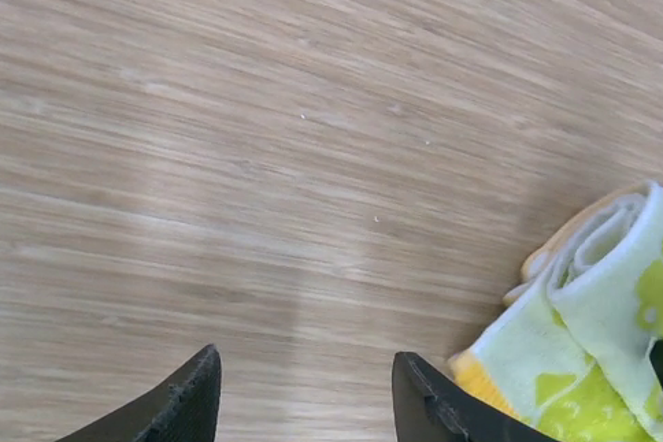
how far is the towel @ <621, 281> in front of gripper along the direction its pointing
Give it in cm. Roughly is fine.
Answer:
7 cm.
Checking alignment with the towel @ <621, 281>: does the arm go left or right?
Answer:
Right.
